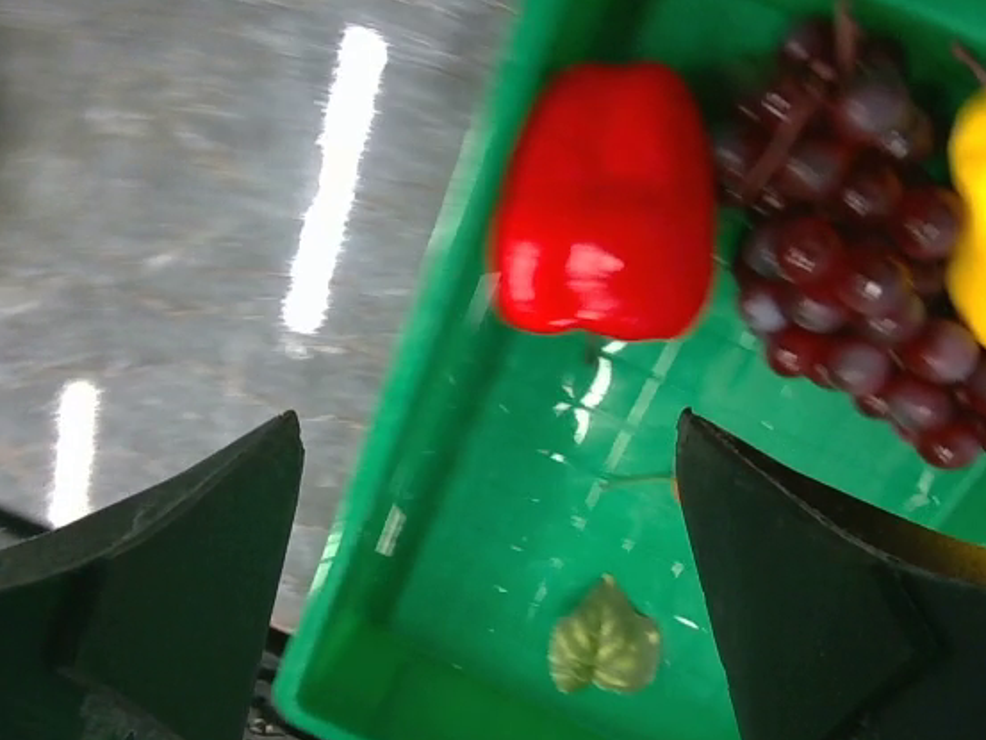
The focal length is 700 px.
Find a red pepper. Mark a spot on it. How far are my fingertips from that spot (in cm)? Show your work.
Where the fingertips would meet: at (486, 434), depth ≈ 14.9 cm
Red pepper: at (603, 223), depth ≈ 20.9 cm
Forward = object depth - fingertip depth = 20.9 - 14.9 = 6.0 cm
Right of the fingertips ≈ 3.4 cm
Down from the fingertips ≈ -5.5 cm
Total distance = sqrt(forward^2 + right^2 + down^2) = sqrt(6.0^2 + 3.4^2 + (-5.5)^2) = 8.8 cm
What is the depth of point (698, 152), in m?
0.216
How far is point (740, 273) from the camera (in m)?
0.252
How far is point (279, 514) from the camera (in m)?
0.133
